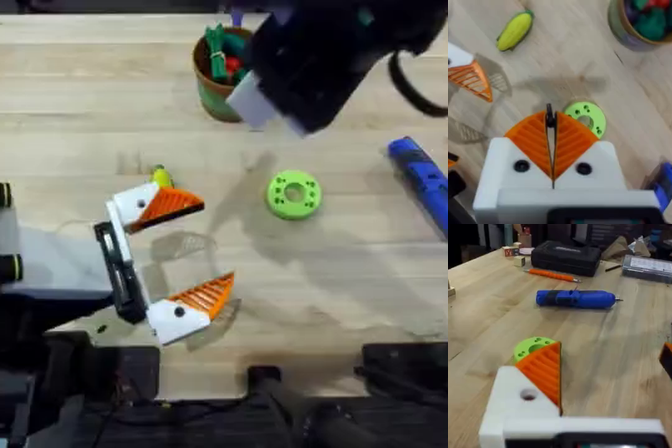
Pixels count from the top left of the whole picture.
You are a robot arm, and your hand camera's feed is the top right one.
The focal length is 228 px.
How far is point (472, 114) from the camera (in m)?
0.460
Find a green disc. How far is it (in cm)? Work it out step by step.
Position in the image: (586, 117)
Endpoints: (571, 103), (605, 127)
Span in pixels = √((605 - 571)² + (127 - 103)²) = 42 px
Real span ≈ 8.5 cm
Distance from the camera = focal length × real span / span in pixels = 228 × 8.5 / 42 = 46.1 cm
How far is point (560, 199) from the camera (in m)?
0.105
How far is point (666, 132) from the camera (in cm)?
49.1
